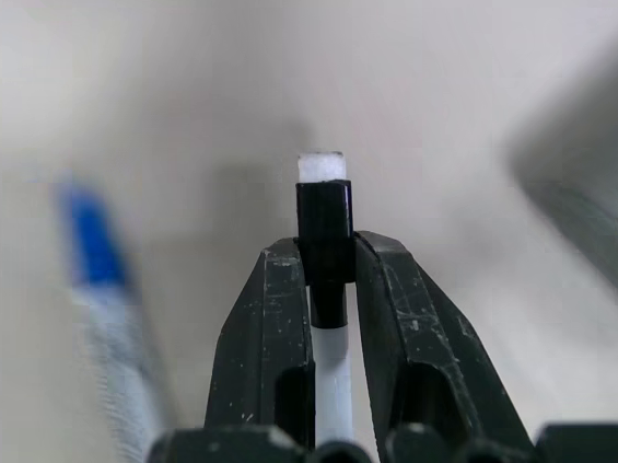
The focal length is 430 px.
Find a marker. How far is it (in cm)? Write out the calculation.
Position in the image: (118, 345)
Opposite edges: (82, 329), (140, 313)
Span in the image = sqrt((140 - 82)**2 + (329 - 313)**2) = 60 px
Physical span ~ 1.7 cm
Depth = focal length * physical span / span in the image = 430 * 1.7 / 60 = 12.2 cm
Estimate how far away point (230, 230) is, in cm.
11.9
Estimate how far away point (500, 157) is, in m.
0.121
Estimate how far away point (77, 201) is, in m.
0.121
